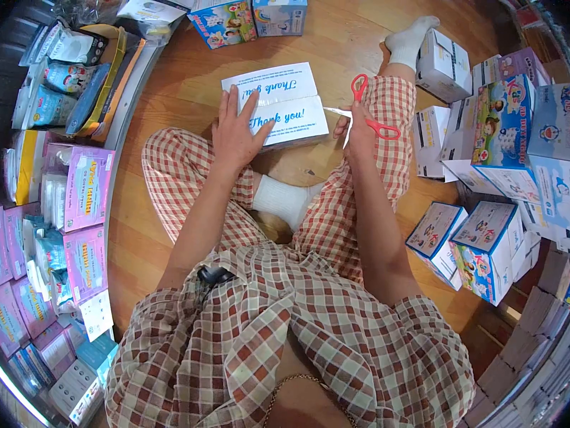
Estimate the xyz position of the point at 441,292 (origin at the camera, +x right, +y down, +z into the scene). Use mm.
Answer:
(577, 287, 617)

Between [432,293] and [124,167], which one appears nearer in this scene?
[124,167]

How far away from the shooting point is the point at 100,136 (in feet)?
1.165

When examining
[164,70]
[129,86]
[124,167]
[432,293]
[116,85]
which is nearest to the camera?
[116,85]

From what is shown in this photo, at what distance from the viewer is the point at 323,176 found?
1.807 feet

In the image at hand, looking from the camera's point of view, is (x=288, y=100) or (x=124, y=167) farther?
(x=124, y=167)

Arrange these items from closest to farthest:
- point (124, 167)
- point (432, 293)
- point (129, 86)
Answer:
point (129, 86) → point (124, 167) → point (432, 293)

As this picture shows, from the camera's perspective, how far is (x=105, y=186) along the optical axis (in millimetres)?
393

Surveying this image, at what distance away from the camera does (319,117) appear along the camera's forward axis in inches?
15.38

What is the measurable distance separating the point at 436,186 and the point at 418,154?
0.413 feet

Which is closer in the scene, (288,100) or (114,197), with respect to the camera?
(288,100)

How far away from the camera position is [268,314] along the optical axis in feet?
0.546

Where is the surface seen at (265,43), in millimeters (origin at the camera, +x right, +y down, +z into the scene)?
(-55, -484, 481)

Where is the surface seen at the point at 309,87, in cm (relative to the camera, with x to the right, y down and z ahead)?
(4.8, -24.8, 37.9)

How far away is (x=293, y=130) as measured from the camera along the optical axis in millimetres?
397

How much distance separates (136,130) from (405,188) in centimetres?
74.8

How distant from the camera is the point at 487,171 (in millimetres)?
260

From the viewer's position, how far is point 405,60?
1.410 ft

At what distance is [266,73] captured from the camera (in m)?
0.375

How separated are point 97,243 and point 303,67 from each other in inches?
25.10

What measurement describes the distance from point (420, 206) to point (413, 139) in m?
0.198

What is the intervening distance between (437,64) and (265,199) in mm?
595

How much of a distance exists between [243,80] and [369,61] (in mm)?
391
